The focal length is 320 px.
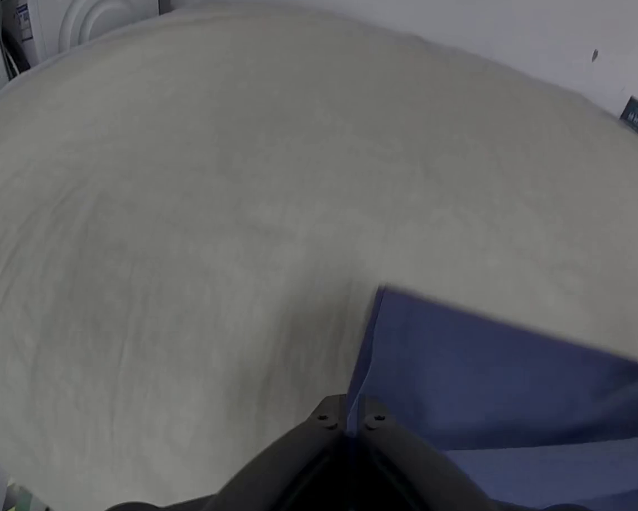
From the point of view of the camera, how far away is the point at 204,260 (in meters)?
0.21

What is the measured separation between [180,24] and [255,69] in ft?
1.48

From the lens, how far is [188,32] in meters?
0.56

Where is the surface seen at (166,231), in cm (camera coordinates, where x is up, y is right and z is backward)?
(1.8, -11.3, -21.9)

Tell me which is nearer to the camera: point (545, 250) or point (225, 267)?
point (225, 267)

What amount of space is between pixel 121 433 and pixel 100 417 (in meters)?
0.02

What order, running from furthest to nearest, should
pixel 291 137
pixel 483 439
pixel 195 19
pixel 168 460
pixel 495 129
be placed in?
pixel 195 19 > pixel 495 129 > pixel 291 137 > pixel 483 439 > pixel 168 460

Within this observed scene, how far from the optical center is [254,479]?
2.40 inches

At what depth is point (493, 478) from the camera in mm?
139

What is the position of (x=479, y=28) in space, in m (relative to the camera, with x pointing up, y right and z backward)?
(0.743, 0.496, -0.763)

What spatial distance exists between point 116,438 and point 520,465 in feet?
0.79

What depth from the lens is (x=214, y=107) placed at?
334mm

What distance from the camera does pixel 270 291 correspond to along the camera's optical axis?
198mm

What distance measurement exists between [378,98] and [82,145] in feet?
1.21

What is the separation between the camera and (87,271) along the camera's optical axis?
19.3cm

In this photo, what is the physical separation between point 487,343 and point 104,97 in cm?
53.3

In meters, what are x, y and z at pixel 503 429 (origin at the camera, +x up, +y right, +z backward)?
(-0.110, 0.114, -0.156)

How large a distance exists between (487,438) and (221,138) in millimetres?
335

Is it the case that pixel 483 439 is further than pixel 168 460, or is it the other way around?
pixel 483 439

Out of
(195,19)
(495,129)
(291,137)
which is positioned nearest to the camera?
(291,137)

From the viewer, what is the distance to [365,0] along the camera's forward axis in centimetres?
81.5

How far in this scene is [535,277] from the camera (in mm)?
221

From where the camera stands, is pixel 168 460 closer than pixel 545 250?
Yes
